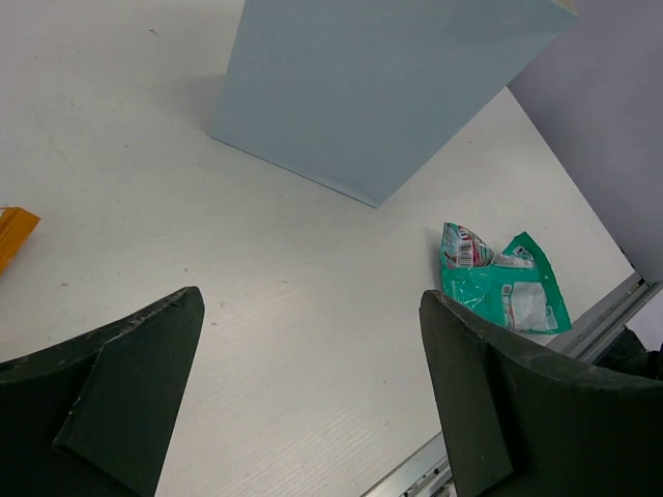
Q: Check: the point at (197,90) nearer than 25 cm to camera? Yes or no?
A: No
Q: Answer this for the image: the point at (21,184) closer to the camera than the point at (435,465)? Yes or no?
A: Yes
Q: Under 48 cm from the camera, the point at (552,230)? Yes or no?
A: No
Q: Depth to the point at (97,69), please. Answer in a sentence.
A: The point at (97,69) has a depth from the camera of 41.2 cm.
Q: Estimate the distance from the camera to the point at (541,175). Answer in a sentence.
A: From the viewpoint of this photo, the point at (541,175) is 67.0 cm away.
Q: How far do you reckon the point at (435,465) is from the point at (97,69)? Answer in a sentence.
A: Measured point to point, the point at (435,465) and the point at (97,69) are 52.0 cm apart.
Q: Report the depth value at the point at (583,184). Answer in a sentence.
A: In this image, the depth of the point at (583,184) is roughly 74.5 cm.
